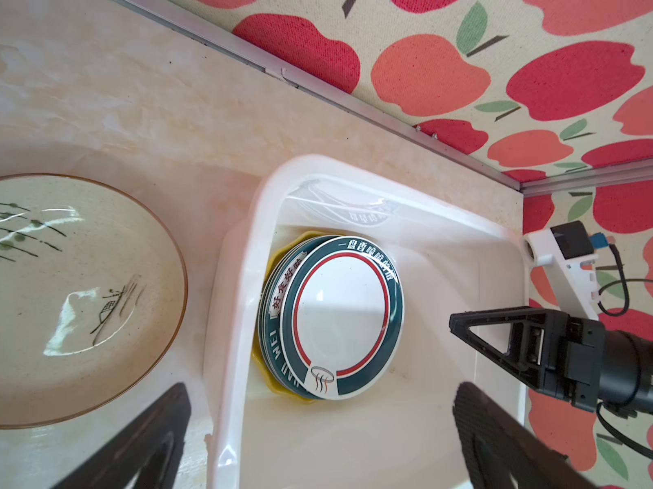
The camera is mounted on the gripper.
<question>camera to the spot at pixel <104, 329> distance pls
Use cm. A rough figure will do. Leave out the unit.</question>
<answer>24</answer>
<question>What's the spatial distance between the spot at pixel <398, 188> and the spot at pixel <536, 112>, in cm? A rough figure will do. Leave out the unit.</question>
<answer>43</answer>
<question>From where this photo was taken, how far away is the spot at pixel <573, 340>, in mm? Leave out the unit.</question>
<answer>218</answer>
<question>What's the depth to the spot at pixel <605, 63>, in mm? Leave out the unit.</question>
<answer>355</answer>
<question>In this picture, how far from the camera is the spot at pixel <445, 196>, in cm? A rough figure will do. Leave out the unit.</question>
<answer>53</answer>
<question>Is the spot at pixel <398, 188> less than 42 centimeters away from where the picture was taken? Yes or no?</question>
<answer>Yes.</answer>
